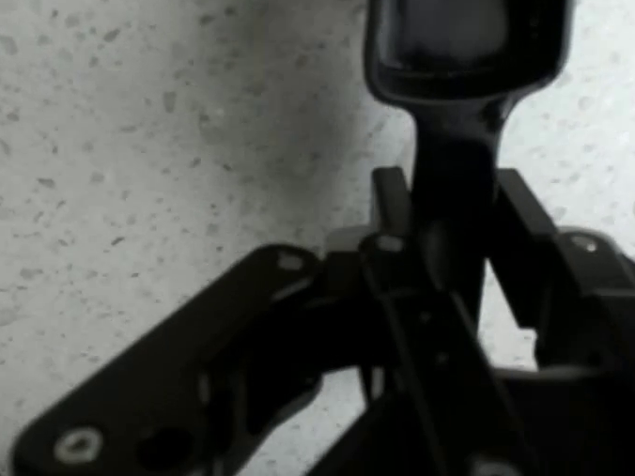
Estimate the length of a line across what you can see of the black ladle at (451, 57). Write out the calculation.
Physical size ≈ 3.9 cm
Edge pixels: (365, 48), (560, 69)
Apparent size = sqrt((560 - 365)^2 + (69 - 48)^2) = 196 px
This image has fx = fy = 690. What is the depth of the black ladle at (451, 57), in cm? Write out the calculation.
Distance from the camera = focal length * physical size / apparent size = 690 * 3.9 / 196 = 13.7 cm
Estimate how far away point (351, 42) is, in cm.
17.0
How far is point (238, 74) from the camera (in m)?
0.168
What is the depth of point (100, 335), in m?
0.189
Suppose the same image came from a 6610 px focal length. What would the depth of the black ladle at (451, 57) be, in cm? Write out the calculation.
Distance from the camera = focal length * physical size / apparent size = 6610 * 3.9 / 196 = 131.5 cm
